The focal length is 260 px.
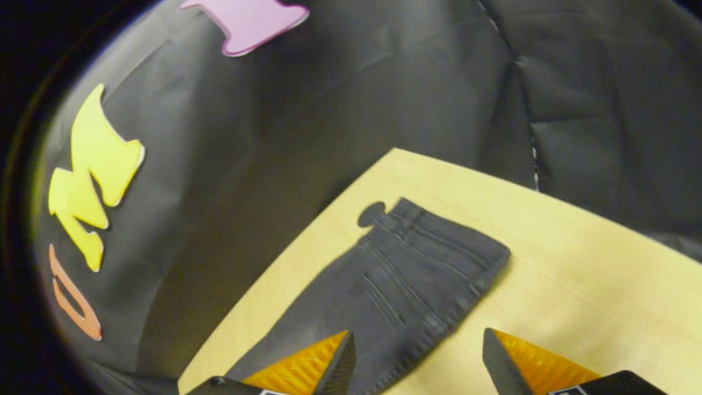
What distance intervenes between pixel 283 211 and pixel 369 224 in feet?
0.69

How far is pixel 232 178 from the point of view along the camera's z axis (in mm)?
458

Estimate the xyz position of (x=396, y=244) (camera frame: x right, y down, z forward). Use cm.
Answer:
(5.0, 6.0, 28.3)

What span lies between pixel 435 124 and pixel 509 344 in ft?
1.78

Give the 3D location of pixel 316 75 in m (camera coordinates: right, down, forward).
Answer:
(-0.084, -0.274, 0.462)

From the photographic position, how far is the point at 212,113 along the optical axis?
0.41 meters

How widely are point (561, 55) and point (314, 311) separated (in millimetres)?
819

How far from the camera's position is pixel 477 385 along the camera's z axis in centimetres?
12.3

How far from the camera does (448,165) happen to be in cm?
38.5

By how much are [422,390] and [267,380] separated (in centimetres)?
14.7

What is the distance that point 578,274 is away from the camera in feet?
0.44

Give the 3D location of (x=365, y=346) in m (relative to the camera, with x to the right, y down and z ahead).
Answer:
(0.006, 0.163, 0.214)

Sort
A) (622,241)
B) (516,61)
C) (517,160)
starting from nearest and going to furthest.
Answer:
(622,241)
(516,61)
(517,160)

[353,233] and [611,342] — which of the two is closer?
[611,342]

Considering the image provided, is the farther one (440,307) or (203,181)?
(203,181)

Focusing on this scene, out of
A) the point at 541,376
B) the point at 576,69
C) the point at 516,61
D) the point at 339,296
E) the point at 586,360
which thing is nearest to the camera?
the point at 541,376

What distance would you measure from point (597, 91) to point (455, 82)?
393 mm

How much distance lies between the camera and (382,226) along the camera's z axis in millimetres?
314

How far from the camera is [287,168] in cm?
50.2

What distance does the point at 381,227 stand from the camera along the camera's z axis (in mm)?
316

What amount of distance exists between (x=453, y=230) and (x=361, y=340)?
160mm

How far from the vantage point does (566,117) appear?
1.642ft

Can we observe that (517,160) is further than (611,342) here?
Yes
